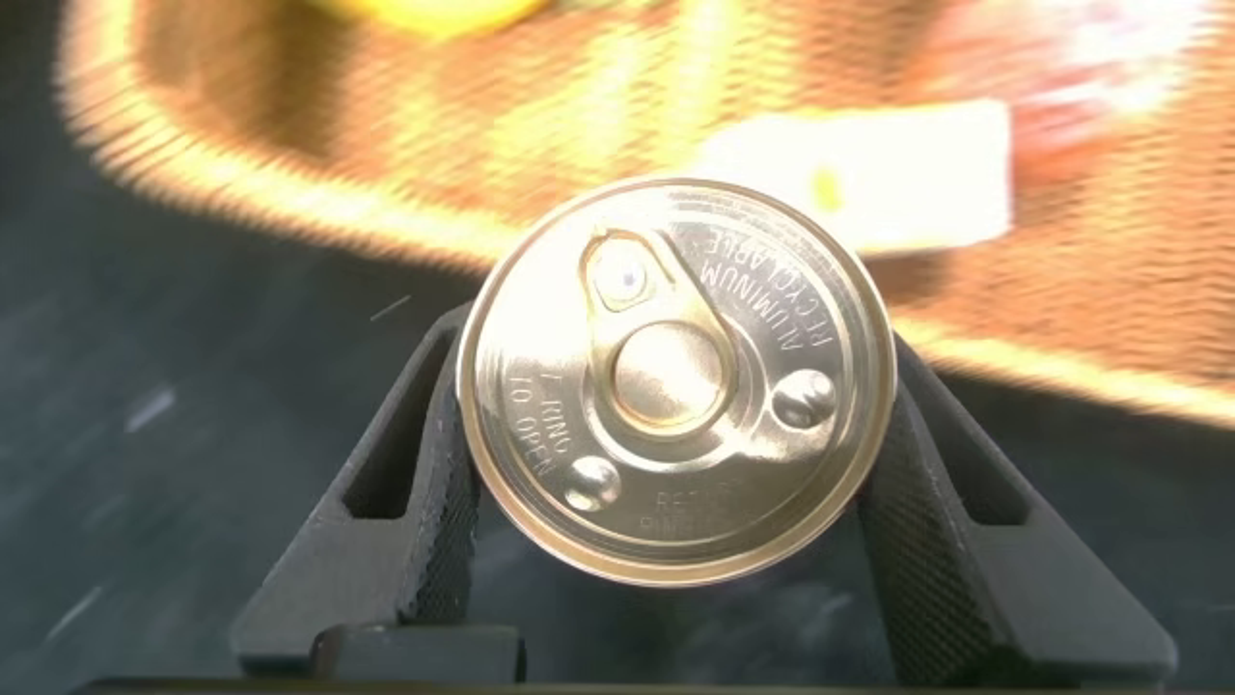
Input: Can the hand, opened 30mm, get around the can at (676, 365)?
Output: no
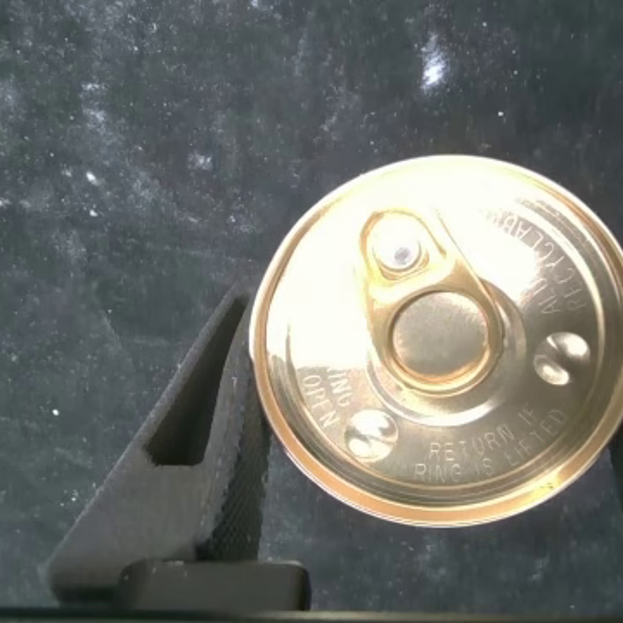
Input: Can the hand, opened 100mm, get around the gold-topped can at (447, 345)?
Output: yes
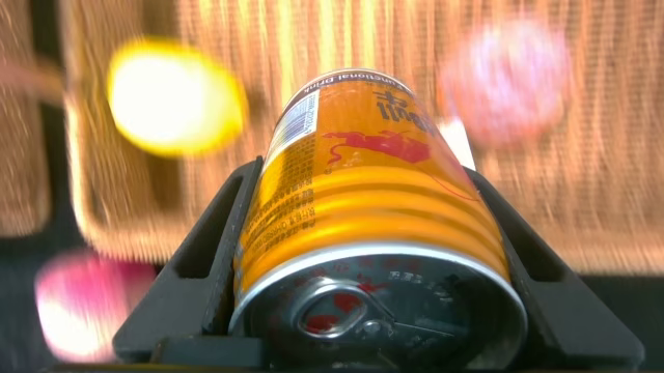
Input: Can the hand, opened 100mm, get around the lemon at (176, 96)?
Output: yes
